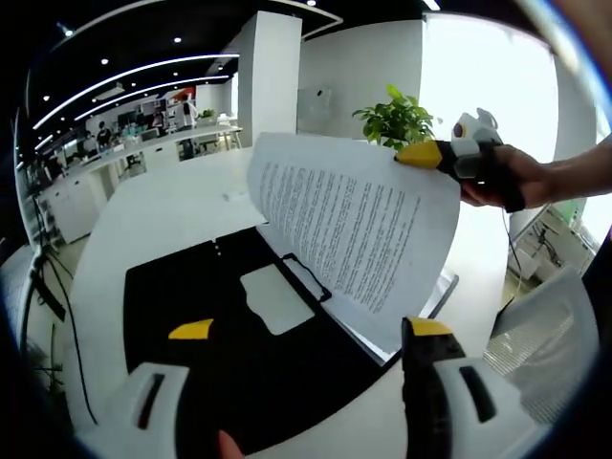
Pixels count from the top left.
Query: Between point <163, 102> and point <364, 64>, what's closest to the camera?
Result: Point <364, 64>
Query: Between point <445, 181> and point <163, 131>, what's closest to the camera?
Result: Point <445, 181>
Query: Between point <371, 338> and point <466, 299>, what's closest to the camera?
Result: Point <371, 338>
Query: How far does the camera sit from point <372, 92> in feet?
Result: ~7.3 feet
Query: Length of the straight line joining point <466, 299> and point <163, 102> in feet?
Result: ~18.0 feet
